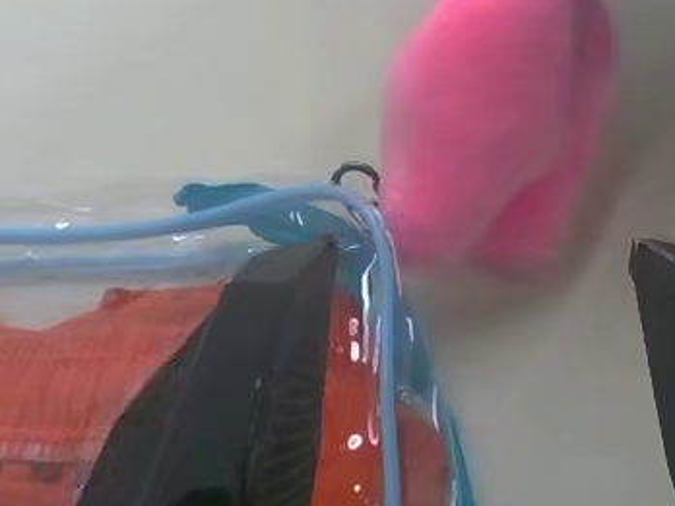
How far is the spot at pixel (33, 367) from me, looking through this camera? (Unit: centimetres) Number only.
22.5

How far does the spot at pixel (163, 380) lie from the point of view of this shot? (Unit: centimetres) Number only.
7.2

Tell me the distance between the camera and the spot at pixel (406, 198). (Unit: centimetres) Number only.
20.1

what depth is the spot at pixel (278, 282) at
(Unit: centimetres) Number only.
8.2

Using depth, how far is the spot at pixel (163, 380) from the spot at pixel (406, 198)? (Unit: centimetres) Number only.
13.6

